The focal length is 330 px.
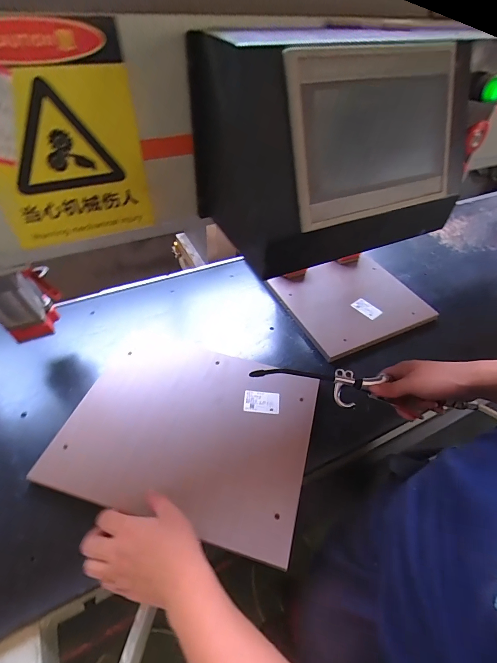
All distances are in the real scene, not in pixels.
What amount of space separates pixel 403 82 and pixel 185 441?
545 millimetres

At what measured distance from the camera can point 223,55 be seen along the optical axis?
0.932 feet

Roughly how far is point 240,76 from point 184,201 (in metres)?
0.166

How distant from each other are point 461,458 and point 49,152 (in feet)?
1.646

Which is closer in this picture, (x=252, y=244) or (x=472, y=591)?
(x=472, y=591)

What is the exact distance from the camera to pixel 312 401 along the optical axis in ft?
1.891

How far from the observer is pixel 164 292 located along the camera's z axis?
768 millimetres

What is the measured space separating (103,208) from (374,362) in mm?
562

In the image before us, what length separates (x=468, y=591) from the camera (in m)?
0.225

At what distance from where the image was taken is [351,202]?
347 mm

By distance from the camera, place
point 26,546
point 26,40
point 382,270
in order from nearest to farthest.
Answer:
1. point 26,40
2. point 26,546
3. point 382,270

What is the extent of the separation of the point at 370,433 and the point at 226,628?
1.158 feet

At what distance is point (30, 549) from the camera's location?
43.4 centimetres

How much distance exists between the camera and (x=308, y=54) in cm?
28.8

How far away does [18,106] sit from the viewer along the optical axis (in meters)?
0.292

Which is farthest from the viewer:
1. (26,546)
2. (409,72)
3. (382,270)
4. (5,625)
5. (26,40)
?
(382,270)

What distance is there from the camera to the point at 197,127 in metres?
0.356

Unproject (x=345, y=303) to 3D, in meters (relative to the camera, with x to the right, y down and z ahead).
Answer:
(0.223, -0.064, 0.771)

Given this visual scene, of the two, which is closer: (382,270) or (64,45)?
(64,45)

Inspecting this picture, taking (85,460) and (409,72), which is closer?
(409,72)

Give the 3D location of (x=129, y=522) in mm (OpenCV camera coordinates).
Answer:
(-136, 219, 381)

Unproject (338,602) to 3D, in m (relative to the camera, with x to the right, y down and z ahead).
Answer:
(0.105, 0.316, 0.389)

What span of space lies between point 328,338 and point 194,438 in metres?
0.334
